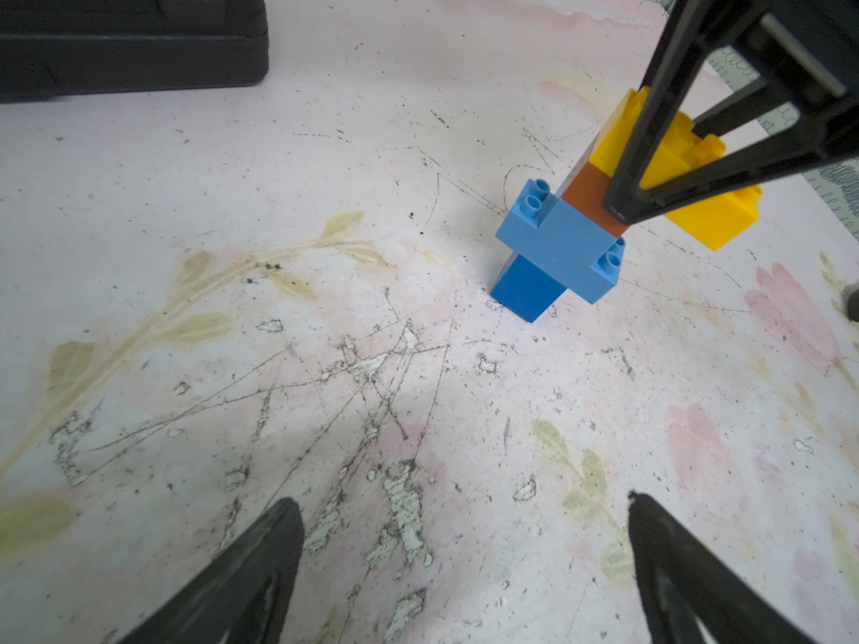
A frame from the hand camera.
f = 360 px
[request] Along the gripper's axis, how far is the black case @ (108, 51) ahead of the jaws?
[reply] 14.7 cm
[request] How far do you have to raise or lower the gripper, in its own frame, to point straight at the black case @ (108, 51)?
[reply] 11.5 cm up
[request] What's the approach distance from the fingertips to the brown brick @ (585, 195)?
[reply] 9.7 cm
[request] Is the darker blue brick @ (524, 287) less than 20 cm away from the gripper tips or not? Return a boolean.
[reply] true
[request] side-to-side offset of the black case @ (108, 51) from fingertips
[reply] 17.3 cm to the left
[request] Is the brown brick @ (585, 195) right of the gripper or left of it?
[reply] right
